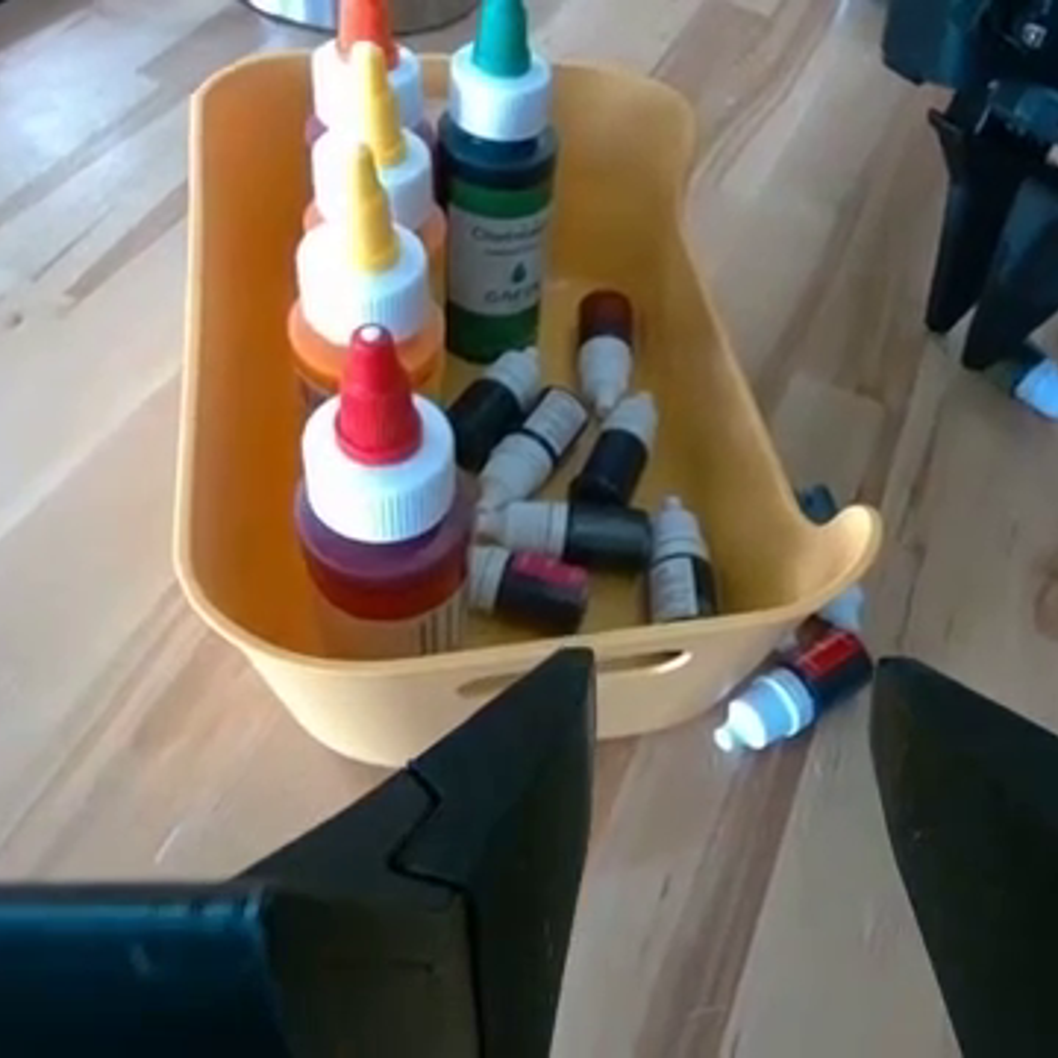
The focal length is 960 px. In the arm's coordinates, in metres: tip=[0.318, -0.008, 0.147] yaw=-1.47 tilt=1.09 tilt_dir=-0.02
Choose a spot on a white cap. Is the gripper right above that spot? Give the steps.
White cap: at (380, 504)
Going straight down, the gripper lands at: (575, 1030)
Error right in the image: about -0.053 m
Error up in the image: about 0.062 m
Image right, in the arm's axes = (cos(yaw), sin(yaw)) = (cos(-1.47), sin(-1.47)) = (0.101, -0.995)
Image up, in the arm's axes = (-sin(yaw), cos(yaw)) = (0.995, 0.101)
Move = error right * image right + error up * image up = -0.053 * (0.101, -0.995) + 0.062 * (0.995, 0.101) = (0.056, 0.059) m
Target = tip + move = (0.318, -0.008) + (0.056, 0.059) = (0.374, 0.051) m
Length of the move = sqrt(0.056^2 + 0.059^2) = 0.081 m
Lined up (within 0.02 m)? 0.081 >= 0.02, so no
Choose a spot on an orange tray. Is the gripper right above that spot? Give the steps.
Orange tray: at (374, 706)
Going straight down, the gripper lands at: (575, 1030)
Error right in the image: about -0.050 m
Error up in the image: about 0.039 m
Image right, in the arm's axes = (cos(yaw), sin(yaw)) = (cos(-1.47), sin(-1.47)) = (0.101, -0.995)
Image up, in the arm's axes = (-sin(yaw), cos(yaw)) = (0.995, 0.101)
Move = error right * image right + error up * image up = -0.050 * (0.101, -0.995) + 0.039 * (0.995, 0.101) = (0.034, 0.054) m
Target = tip + move = (0.318, -0.008) + (0.034, 0.054) = (0.352, 0.046) m
Length of the move = sqrt(0.034^2 + 0.054^2) = 0.064 m
Lined up (within 0.02 m)? 0.064 >= 0.02, so no
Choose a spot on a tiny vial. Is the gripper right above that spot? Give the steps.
Tiny vial: at (680, 577)
Going straight down, the gripper lands at: (575, 1030)
Error right in the image: about 0.018 m
Error up in the image: about 0.106 m
Image right, in the arm's axes = (cos(yaw), sin(yaw)) = (cos(-1.47), sin(-1.47)) = (0.101, -0.995)
Image up, in the arm's axes = (-sin(yaw), cos(yaw)) = (0.995, 0.101)
Move = error right * image right + error up * image up = 0.018 * (0.101, -0.995) + 0.106 * (0.995, 0.101) = (0.107, -0.007) m
Target = tip + move = (0.318, -0.008) + (0.107, -0.007) = (0.425, -0.015) m
Length of the move = sqrt(0.107^2 + (-0.007)^2) = 0.107 m
Lined up (within 0.02 m)? 0.107 >= 0.02, so no
